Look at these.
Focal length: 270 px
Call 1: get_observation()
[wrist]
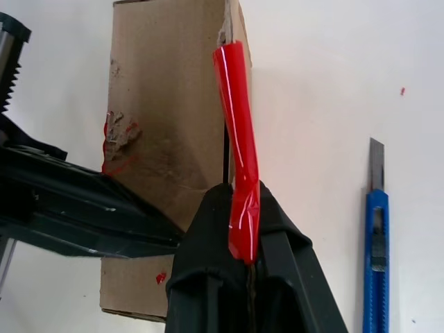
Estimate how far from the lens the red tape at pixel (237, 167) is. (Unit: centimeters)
About 6.5 centimetres from the camera.

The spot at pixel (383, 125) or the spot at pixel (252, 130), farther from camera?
The more distant is the spot at pixel (383, 125).

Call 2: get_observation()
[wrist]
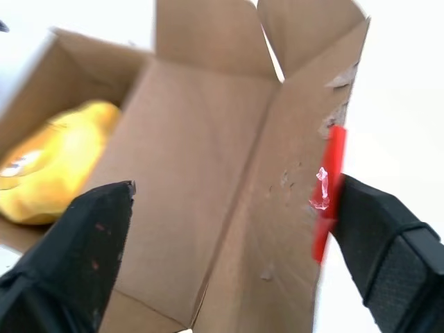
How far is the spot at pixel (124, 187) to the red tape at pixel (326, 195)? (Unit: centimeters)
Just about 6.6 centimetres.

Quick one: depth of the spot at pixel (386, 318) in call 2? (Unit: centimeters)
That's 6.5 centimetres.

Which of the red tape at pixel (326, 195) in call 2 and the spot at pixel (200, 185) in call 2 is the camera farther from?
Looks like the spot at pixel (200, 185) in call 2.

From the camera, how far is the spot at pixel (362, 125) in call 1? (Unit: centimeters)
20.6 centimetres from the camera.

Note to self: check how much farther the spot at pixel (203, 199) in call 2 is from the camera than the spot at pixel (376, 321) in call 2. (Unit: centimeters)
About 14.7 centimetres further away.

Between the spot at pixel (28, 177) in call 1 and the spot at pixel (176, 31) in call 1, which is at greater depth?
Looks like the spot at pixel (176, 31) in call 1.

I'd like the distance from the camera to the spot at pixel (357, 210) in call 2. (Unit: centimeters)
The camera is 7.7 centimetres from the spot at pixel (357, 210) in call 2.

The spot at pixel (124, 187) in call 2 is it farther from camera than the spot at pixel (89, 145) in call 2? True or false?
false

